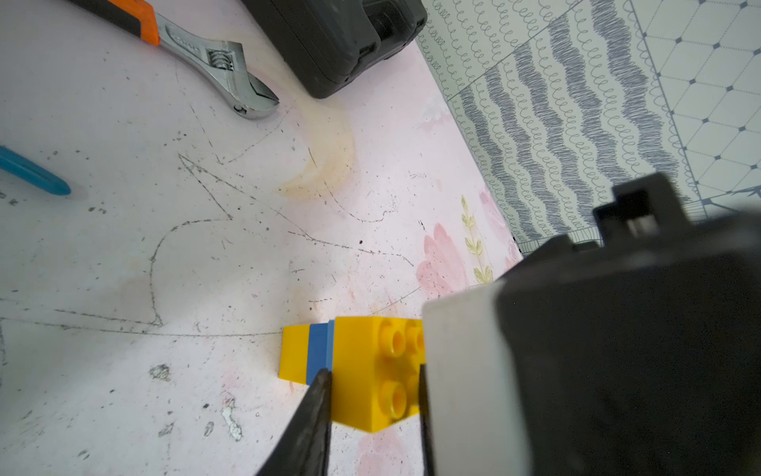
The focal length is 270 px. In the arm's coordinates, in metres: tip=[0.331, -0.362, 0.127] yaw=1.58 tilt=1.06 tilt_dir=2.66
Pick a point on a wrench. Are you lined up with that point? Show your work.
Wrench: pixel (215, 56)
Going straight down, the gripper lands at: (375, 382)
Offset right in the picture ≈ -0.073 m
Offset up in the picture ≈ 0.201 m
Picture right, in the arm's axes = (cos(yaw), sin(yaw)) = (cos(1.58), sin(1.58)) = (-0.009, 1.000)
Picture up, in the arm's axes = (-sin(yaw), cos(yaw)) = (-1.000, -0.009)
Move = offset right × picture right + offset up × picture up = -0.073 × (-0.009, 1.000) + 0.201 × (-1.000, -0.009) = (-0.200, -0.075) m
Target = tip + move = (0.331, -0.362) + (-0.200, -0.075) = (0.131, -0.437) m
Distance to move = √((-0.200)² + (-0.075)²) = 0.214 m
Lined up (within 0.02 m)? 0.214 ≥ 0.02, so no
